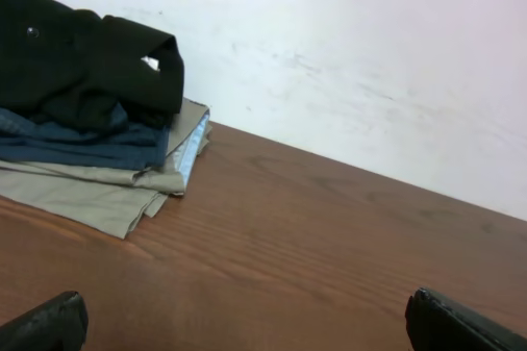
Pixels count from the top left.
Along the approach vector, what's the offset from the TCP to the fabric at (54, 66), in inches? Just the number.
11.6
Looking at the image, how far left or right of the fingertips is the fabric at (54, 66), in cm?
left: 20.0
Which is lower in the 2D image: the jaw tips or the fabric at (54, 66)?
the jaw tips
